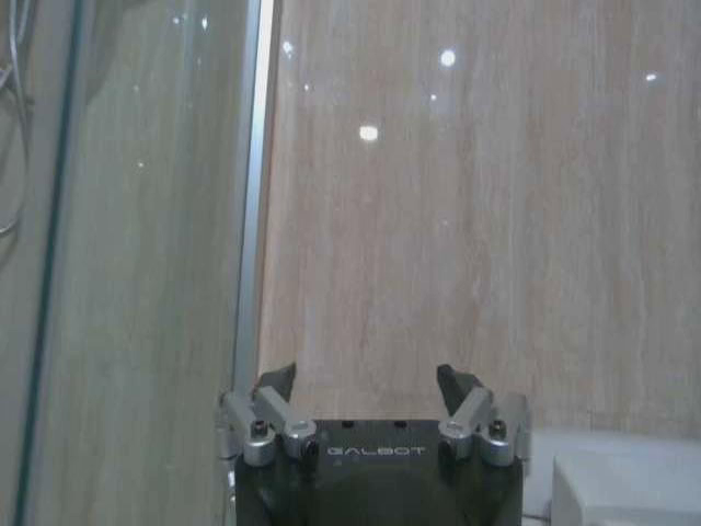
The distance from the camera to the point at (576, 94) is 23.5 inches.
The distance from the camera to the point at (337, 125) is 23.1 inches.
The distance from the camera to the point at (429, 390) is 22.0 inches.
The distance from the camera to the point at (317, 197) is 22.7 inches.
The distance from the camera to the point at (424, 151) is 23.2 inches.
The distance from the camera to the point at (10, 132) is 22.1 inches.
